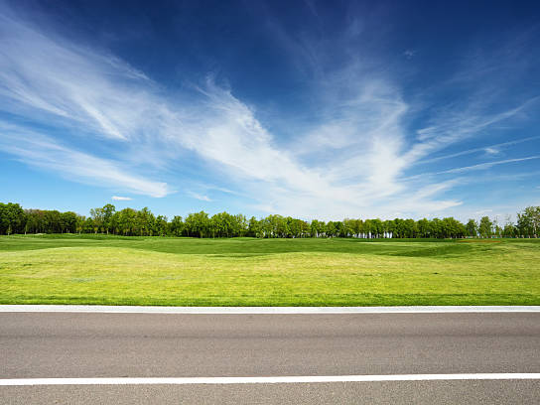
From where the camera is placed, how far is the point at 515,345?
6.06m

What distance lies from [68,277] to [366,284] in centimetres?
1468

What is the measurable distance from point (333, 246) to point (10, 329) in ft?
142

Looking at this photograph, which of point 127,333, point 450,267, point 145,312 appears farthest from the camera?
point 450,267

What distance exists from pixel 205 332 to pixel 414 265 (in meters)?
19.2

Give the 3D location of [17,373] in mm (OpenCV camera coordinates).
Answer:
(-3964, 2698, 4563)

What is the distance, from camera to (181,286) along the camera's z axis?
12.9 metres

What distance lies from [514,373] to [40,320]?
389 inches

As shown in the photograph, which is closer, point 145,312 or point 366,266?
point 145,312

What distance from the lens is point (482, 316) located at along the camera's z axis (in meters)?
8.23

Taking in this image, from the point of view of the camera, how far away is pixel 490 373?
4849 millimetres

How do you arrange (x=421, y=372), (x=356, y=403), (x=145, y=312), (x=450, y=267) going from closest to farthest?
(x=356, y=403) → (x=421, y=372) → (x=145, y=312) → (x=450, y=267)

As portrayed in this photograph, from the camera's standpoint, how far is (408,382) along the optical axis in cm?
451

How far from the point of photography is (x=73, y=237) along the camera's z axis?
7094 cm

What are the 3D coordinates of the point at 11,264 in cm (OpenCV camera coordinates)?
(-1637, 398, 1842)

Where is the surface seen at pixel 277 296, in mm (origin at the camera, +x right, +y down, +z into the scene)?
(262, 3433, 10764)

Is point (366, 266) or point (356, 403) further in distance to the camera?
point (366, 266)

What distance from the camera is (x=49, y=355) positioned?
17.1ft

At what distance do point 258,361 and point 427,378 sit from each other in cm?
269

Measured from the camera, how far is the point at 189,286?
1287 cm

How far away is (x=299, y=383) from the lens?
176 inches

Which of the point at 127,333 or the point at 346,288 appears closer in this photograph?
the point at 127,333

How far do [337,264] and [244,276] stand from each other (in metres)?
8.77
